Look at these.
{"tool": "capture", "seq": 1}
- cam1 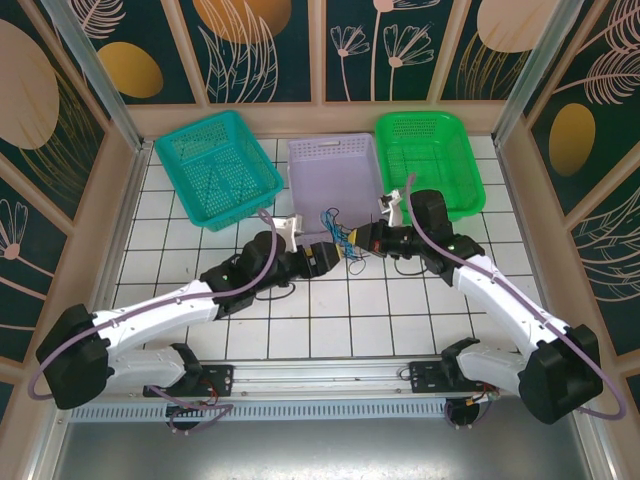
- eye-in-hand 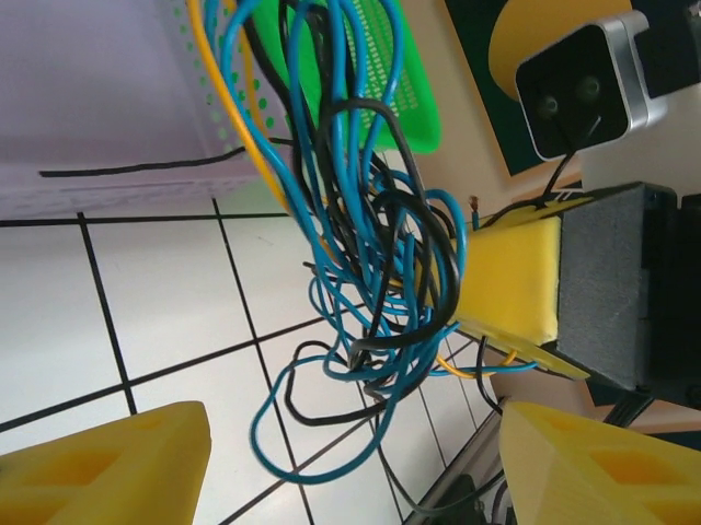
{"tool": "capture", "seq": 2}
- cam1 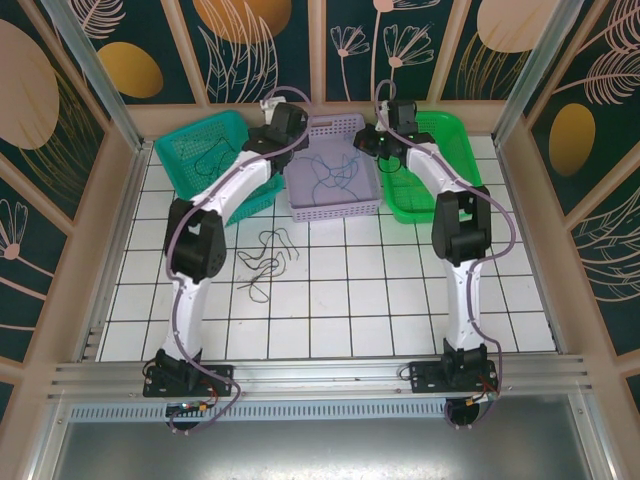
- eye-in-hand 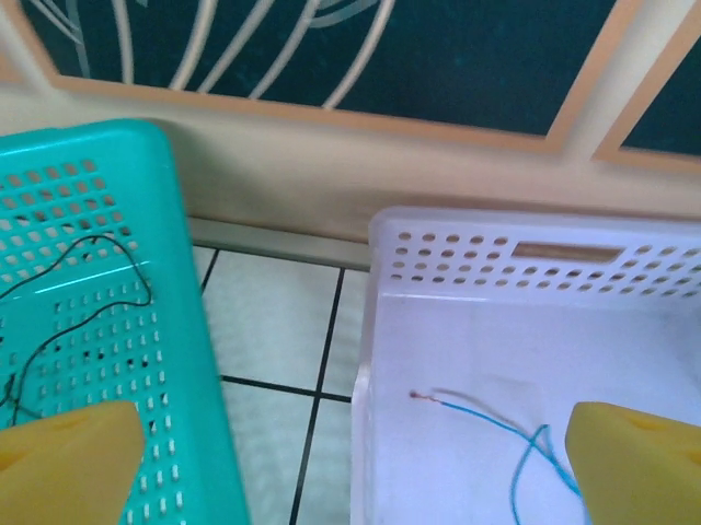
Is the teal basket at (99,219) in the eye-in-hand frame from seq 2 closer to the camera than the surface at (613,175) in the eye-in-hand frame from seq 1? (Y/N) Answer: N
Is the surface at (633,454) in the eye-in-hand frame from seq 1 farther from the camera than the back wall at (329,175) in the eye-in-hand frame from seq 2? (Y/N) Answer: N
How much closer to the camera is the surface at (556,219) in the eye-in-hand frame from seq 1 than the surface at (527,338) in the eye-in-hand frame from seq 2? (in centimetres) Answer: 18.9 centimetres
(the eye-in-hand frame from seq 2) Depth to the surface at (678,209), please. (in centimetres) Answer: 28.1 centimetres
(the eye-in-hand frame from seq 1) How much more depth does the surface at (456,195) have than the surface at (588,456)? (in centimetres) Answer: 61.9 centimetres
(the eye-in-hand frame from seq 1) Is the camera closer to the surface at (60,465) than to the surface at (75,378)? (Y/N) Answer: Y
